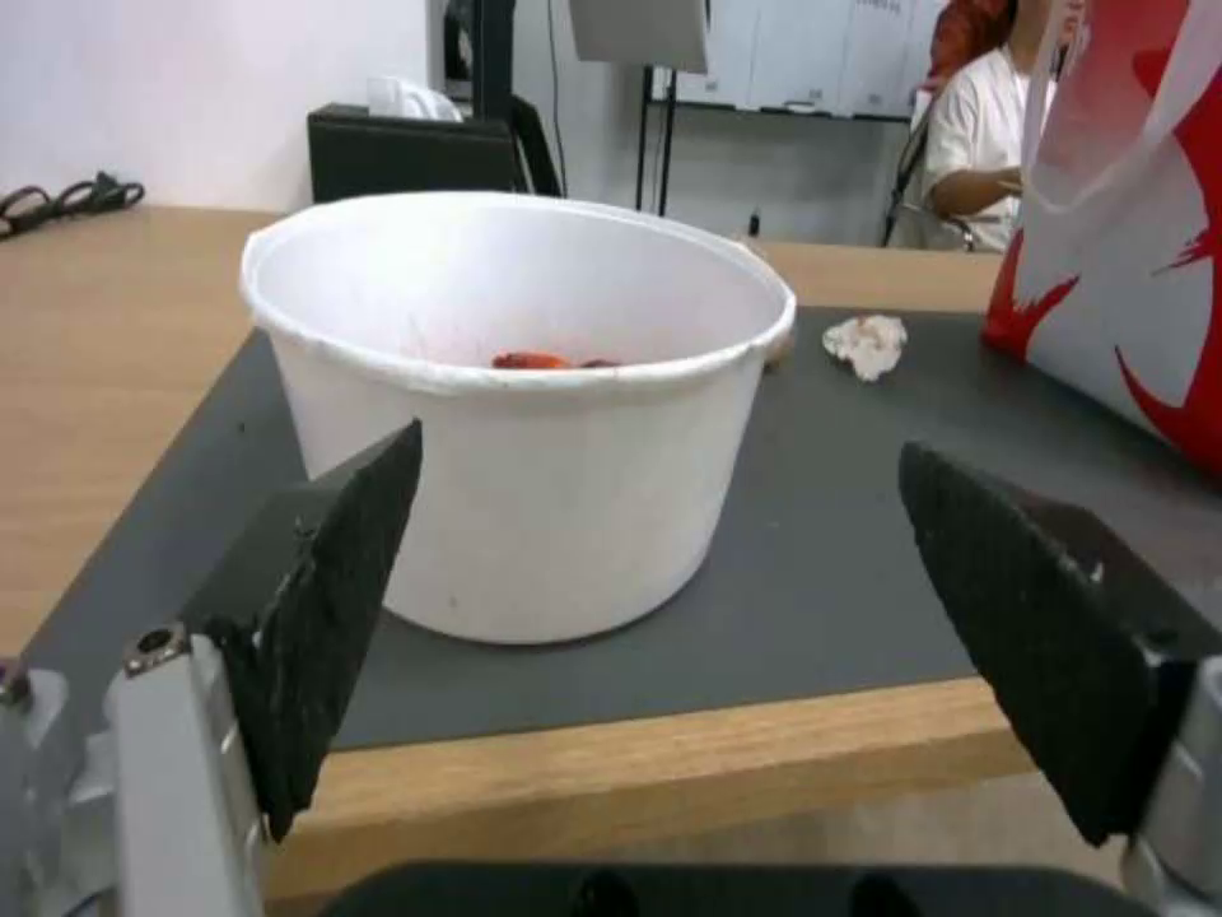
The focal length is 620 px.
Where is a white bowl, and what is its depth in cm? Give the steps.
Location: (570, 498)
Opposite edges: (285, 391), (738, 446)
Span in pixels = sqrt((738 - 285)^2 + (446 - 391)^2) = 456 px
Real span ≈ 16.3 cm
Depth = focal length * real span / span in pixels = 620 * 16.3 / 456 = 22.2 cm
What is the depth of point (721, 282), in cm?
31.6
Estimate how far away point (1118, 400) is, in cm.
45.4
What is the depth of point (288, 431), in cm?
33.8
